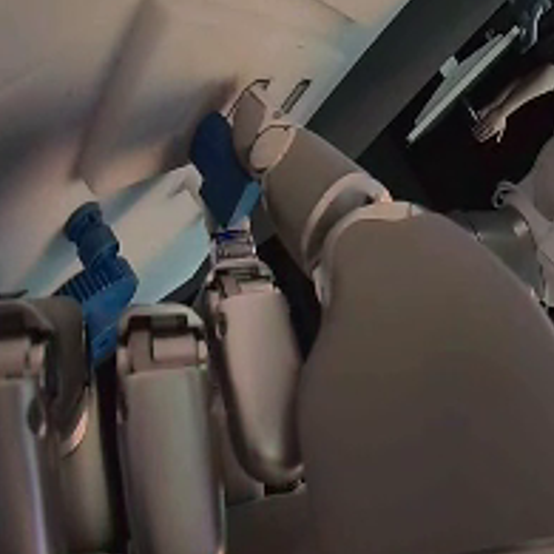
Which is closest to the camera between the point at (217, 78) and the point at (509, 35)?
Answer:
The point at (217, 78)
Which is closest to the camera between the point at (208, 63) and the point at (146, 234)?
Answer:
The point at (208, 63)
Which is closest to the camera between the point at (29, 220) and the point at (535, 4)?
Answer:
The point at (29, 220)
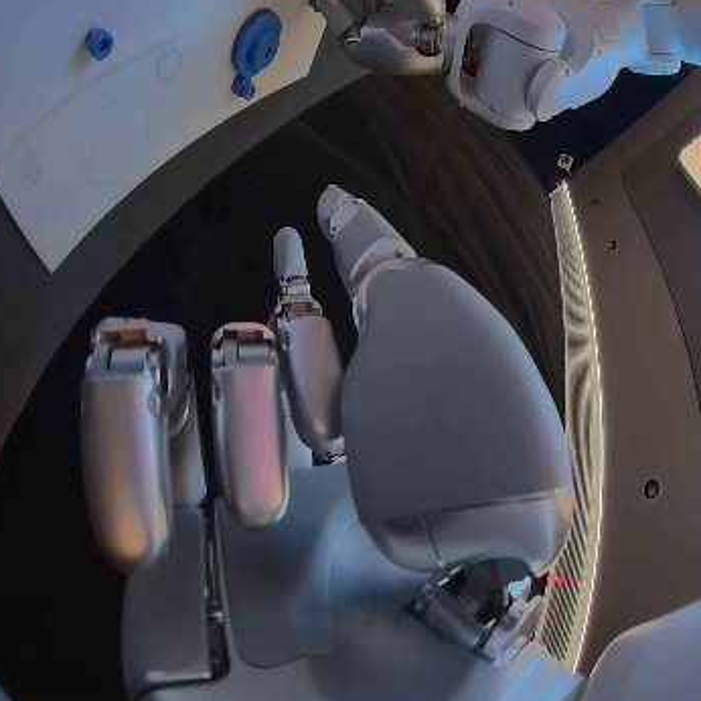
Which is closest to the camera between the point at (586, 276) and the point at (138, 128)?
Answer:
The point at (138, 128)
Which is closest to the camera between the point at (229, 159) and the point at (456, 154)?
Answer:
The point at (229, 159)
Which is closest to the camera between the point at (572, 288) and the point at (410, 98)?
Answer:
The point at (410, 98)
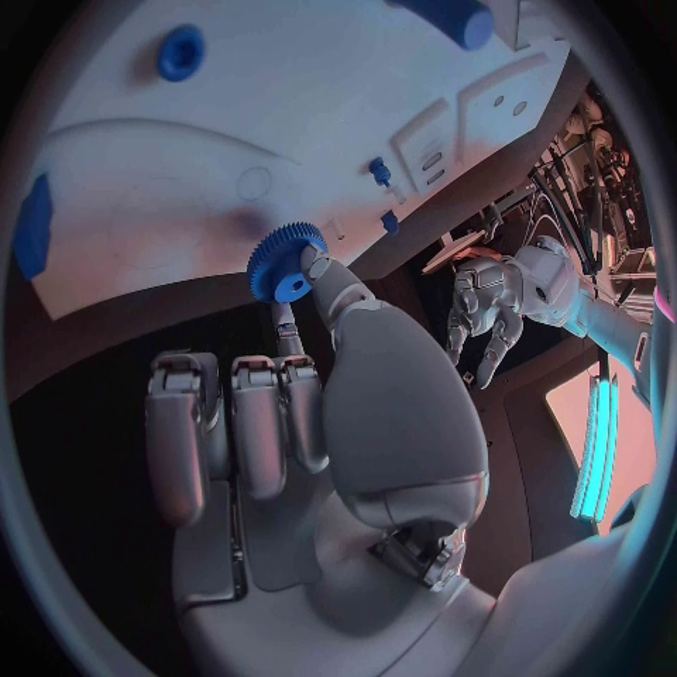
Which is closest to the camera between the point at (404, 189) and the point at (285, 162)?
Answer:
The point at (285, 162)
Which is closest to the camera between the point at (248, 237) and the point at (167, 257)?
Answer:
The point at (167, 257)
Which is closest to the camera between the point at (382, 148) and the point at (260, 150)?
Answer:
The point at (260, 150)
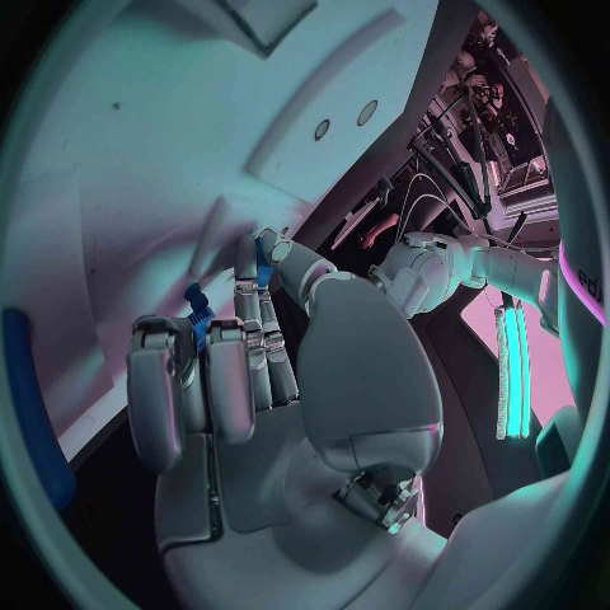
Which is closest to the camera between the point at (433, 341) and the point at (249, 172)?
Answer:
The point at (249, 172)
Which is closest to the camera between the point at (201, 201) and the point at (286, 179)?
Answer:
The point at (201, 201)
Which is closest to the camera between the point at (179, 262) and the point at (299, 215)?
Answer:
The point at (179, 262)
